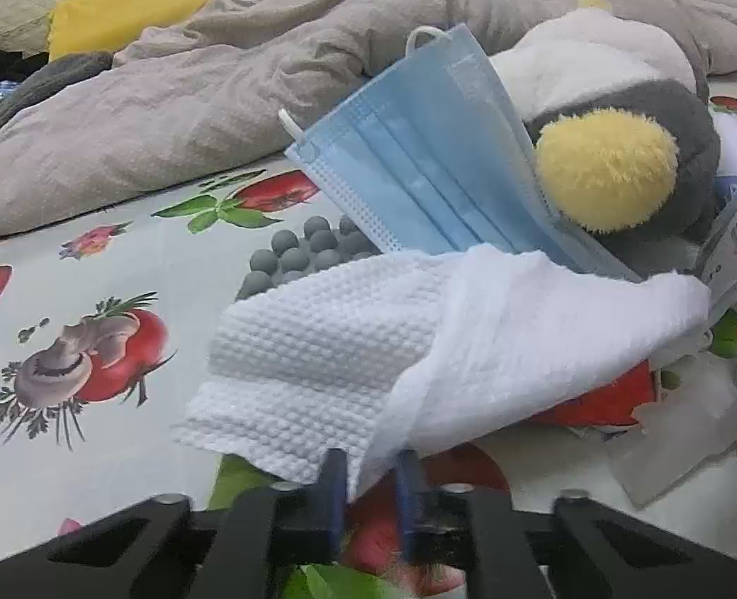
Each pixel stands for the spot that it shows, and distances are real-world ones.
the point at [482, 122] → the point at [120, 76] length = 20.4in
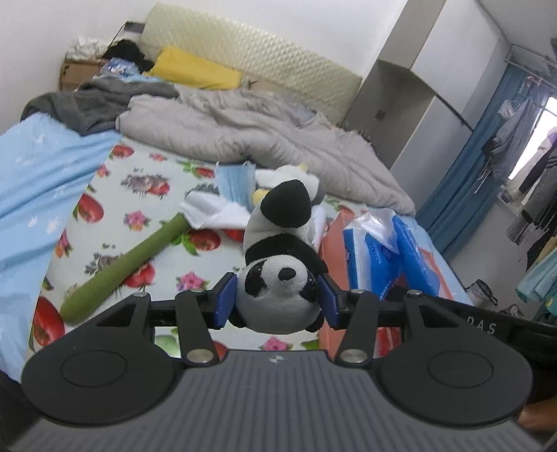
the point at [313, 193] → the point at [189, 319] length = 25.7in
